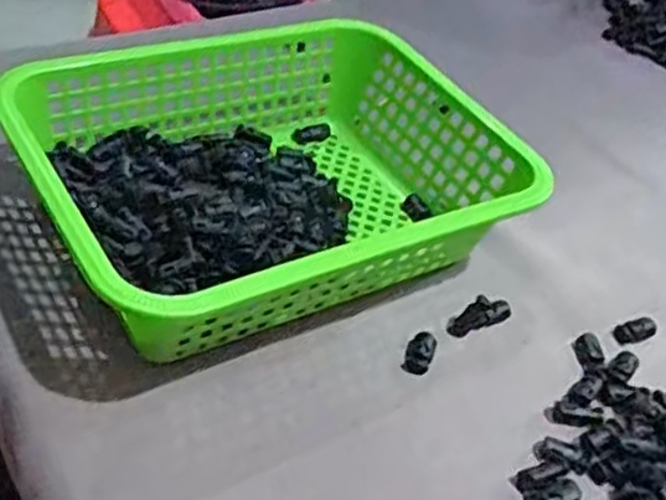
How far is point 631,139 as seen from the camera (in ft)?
2.422

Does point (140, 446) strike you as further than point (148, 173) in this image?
No

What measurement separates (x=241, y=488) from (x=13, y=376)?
13.8 centimetres

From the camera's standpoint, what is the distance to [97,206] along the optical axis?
1.557 feet

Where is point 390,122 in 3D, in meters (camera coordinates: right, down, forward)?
(0.042, -0.095, 0.605)

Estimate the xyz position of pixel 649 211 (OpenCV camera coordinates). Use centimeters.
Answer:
(24.7, -3.0, 65.7)

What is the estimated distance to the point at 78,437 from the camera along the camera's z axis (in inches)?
15.59

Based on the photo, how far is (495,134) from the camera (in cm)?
54.2

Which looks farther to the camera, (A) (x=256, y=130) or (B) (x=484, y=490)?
(A) (x=256, y=130)

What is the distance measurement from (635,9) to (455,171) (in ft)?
1.528

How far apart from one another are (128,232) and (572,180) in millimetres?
373

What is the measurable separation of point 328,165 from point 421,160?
0.221 ft

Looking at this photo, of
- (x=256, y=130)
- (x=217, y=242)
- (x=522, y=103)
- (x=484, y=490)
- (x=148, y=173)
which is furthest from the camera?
(x=522, y=103)

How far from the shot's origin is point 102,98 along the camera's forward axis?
514 mm

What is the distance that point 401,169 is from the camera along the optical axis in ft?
1.958

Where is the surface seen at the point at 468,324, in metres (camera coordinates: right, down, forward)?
(0.084, 0.047, 0.512)

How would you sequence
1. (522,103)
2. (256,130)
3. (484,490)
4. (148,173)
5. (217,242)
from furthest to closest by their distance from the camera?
(522,103), (256,130), (148,173), (217,242), (484,490)

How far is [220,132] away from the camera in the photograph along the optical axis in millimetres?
581

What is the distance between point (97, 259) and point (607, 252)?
37.7 cm

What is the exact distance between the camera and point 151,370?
1.416ft

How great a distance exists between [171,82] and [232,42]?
5.3 cm

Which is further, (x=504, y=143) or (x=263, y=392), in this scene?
(x=504, y=143)

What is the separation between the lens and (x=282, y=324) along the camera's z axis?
47.0 cm
